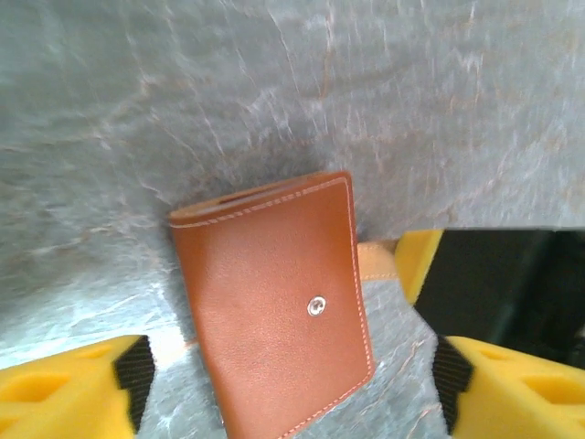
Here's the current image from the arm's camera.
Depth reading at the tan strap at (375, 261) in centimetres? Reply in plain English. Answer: From the viewpoint of this photo, the tan strap at (375, 261) is 18.1 cm away.
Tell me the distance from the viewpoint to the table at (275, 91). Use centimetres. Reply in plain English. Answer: Measured from the camera, the table at (275, 91) is 14.7 cm away.
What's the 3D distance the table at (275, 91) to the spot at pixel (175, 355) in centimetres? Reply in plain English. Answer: The table at (275, 91) and the spot at pixel (175, 355) are 11.2 cm apart.
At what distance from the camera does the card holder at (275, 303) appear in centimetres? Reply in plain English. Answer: The card holder at (275, 303) sits 13.8 cm from the camera.
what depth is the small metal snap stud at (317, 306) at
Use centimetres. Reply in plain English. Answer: The photo places the small metal snap stud at (317, 306) at a depth of 14.9 cm.
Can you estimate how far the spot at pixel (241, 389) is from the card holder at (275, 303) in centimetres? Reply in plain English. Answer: The card holder at (275, 303) and the spot at pixel (241, 389) are 3.6 cm apart.
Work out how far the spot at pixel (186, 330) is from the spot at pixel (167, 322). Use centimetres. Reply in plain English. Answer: The spot at pixel (186, 330) and the spot at pixel (167, 322) are 0.9 cm apart.
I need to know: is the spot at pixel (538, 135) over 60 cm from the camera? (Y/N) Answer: N
